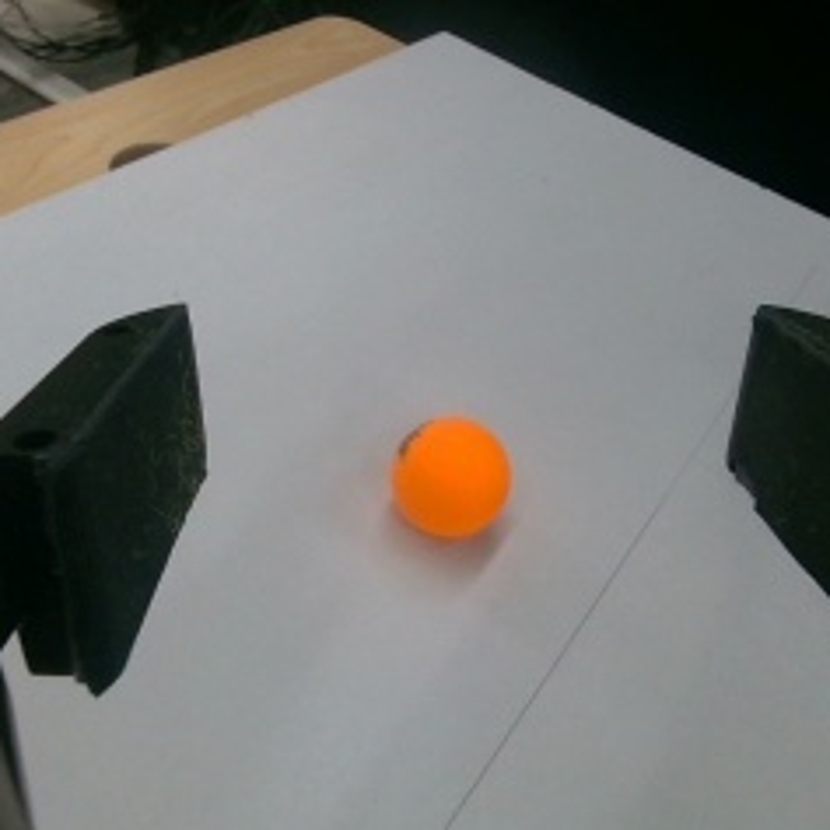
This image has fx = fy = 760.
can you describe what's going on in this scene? a small orange ball with a dark marking sits on a white surface that has a thin dark line running across it. two black gripper fingers are spread apart on either side of the view. behind the white surface there's some light wood at the upper left and a dark area at the upper right.
gripper aperture needed for the ball @ (x=450, y=478) in cm? ~4.0 cm
Estimate how far from the lens the ball @ (x=450, y=478) is. (Unit: cm) ~24.0 cm
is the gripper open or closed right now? it's open
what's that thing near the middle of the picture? an orange ball
